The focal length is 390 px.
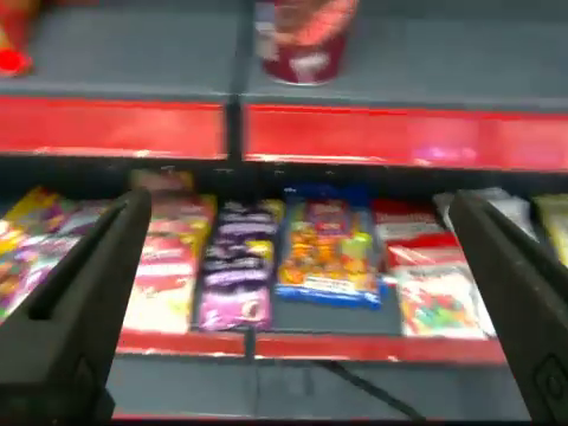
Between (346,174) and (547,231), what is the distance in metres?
0.39

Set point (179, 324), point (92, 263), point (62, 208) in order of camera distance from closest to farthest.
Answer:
point (92, 263) → point (179, 324) → point (62, 208)

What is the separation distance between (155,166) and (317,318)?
40.2 cm

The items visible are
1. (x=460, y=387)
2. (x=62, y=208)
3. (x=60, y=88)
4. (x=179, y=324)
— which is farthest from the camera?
(x=460, y=387)

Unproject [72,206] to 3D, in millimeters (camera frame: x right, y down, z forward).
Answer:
(-395, -12, 706)

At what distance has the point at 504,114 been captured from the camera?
0.890 feet

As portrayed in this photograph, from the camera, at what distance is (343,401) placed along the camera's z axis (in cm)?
85.1

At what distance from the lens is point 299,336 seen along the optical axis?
1.889ft

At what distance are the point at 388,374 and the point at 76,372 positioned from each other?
36.63 inches

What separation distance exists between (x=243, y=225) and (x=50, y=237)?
1.069 feet

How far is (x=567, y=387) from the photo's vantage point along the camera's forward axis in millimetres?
77

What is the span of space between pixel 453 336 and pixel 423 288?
0.08 m

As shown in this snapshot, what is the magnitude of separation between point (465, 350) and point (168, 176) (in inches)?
22.82

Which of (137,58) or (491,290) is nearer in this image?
(491,290)

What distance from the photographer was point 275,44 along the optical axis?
0.27 meters

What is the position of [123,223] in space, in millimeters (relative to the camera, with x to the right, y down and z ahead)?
(-44, 3, 104)

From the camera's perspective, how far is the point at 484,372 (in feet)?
2.98

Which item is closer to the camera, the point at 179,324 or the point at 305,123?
the point at 305,123

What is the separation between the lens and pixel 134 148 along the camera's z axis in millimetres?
278

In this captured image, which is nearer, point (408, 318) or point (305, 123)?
point (305, 123)

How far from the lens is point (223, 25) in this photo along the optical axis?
0.34 m

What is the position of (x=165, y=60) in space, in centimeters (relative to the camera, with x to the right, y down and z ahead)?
(-9.3, -11.8, 29.7)

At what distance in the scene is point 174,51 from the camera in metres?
0.31
